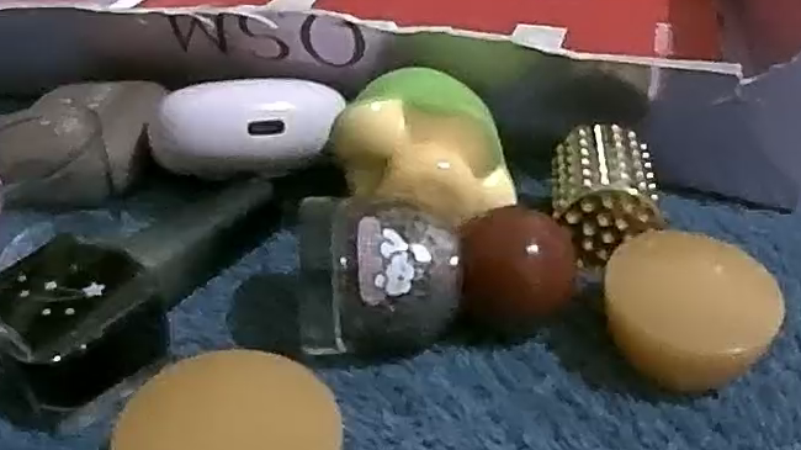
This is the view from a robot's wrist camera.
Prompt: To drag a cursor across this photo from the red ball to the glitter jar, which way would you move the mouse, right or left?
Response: left

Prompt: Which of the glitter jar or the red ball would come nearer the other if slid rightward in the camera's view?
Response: the glitter jar

